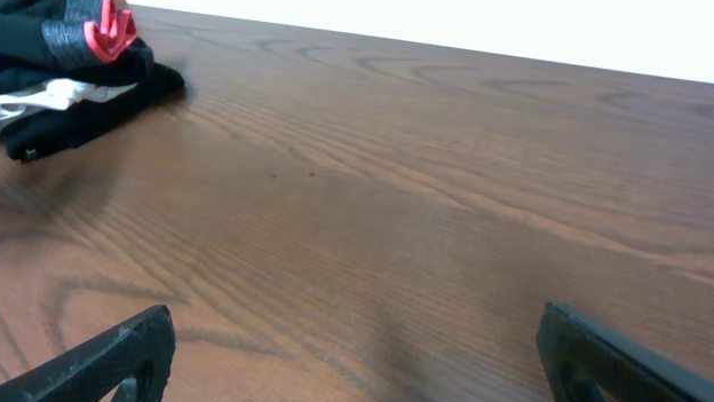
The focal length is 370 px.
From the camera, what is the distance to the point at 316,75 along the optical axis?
0.533m

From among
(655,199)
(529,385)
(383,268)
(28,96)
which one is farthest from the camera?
(28,96)

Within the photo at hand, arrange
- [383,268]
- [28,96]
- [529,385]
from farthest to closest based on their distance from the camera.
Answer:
[28,96]
[383,268]
[529,385]

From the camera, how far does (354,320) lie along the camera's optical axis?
0.250 m

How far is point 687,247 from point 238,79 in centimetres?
53.4

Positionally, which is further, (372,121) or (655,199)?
(372,121)

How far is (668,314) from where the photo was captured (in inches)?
9.58

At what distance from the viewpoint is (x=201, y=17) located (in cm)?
76.7

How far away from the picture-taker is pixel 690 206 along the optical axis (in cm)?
31.1

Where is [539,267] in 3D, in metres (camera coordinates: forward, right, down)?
(0.275, 0.135, 0.049)

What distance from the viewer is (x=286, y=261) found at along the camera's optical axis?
289mm

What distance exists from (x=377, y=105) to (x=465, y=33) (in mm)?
229

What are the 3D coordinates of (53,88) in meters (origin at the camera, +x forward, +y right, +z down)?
(0.385, -0.322, -0.119)

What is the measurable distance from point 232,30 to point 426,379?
0.697 m

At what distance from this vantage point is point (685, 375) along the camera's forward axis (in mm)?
62

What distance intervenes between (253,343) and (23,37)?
37.2 centimetres

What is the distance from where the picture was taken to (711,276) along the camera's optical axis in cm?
26.2

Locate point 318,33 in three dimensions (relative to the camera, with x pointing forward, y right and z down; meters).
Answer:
(0.656, -0.068, -0.297)

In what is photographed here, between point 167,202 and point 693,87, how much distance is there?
24.29 inches

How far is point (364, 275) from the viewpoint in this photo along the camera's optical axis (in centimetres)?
27.6

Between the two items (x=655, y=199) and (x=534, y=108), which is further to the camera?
(x=534, y=108)

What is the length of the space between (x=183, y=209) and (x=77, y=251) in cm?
8.9
